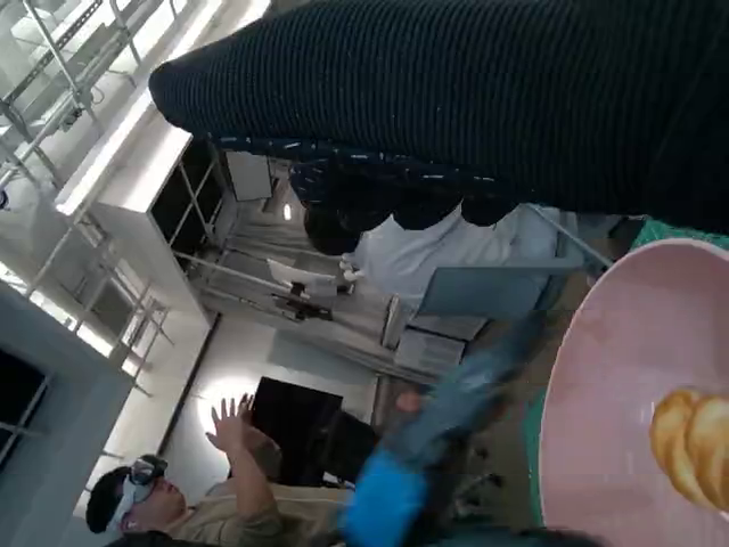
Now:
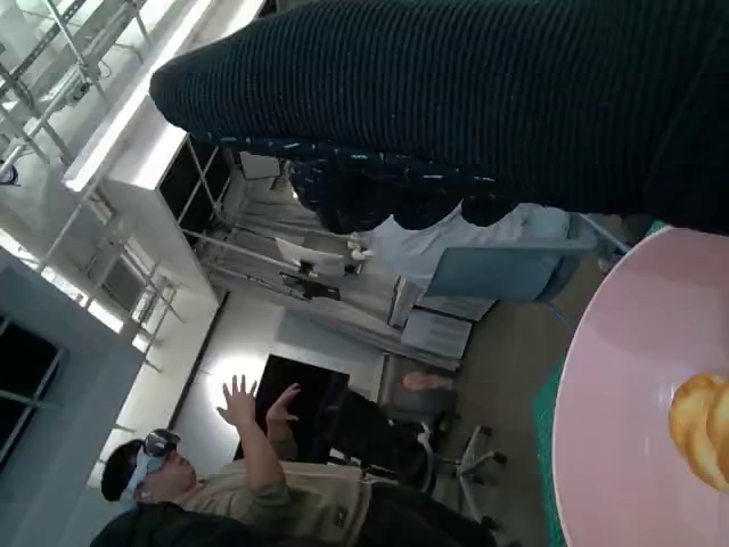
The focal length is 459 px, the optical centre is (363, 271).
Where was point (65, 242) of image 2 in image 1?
[55, 265]
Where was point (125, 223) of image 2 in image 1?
[116, 246]
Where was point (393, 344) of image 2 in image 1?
[386, 365]
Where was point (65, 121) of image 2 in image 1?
[57, 145]
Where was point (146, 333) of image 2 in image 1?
[136, 356]
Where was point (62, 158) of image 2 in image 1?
[53, 182]
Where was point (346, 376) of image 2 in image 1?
[339, 398]
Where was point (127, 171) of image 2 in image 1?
[118, 194]
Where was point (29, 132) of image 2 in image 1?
[20, 157]
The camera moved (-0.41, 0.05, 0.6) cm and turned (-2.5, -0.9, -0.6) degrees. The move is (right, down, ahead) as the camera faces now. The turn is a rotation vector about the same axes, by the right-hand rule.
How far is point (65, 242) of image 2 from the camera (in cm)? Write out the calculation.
Match in image 1: (55, 265)
Lens distortion: small
Corrected for the turn = (55, 265) rotated by (2.5, 0.9, 0.6) degrees = (65, 242)
Disparity in x = 65 − 65 = 0 px, too small to triangulate
Depth ≈ 284.3 cm
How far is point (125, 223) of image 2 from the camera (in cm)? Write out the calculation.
Match in image 1: (116, 246)
Lens distortion: small
Corrected for the turn = (116, 246) rotated by (2.5, 0.9, 0.6) degrees = (125, 224)
Disparity in y = 224 − 223 = 1 px, too small to triangulate
Depth ≈ 335.2 cm
